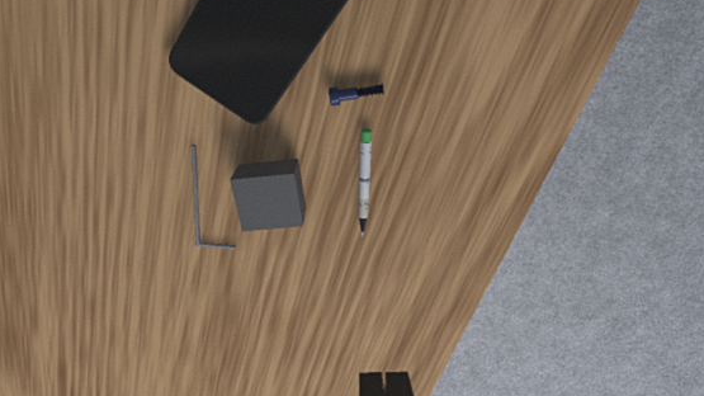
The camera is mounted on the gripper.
<question>Depth reading at the hex key at (197, 207) in millimetres?</question>
<answer>328 mm</answer>
<question>If you measured straight from the phone at (260, 28) to the block at (269, 194) with a ruler, what would you get in millimetres?</question>
<answer>108 mm</answer>
<question>depth from camera for the pen at (364, 177)
[millimetres]</question>
<answer>313 mm</answer>
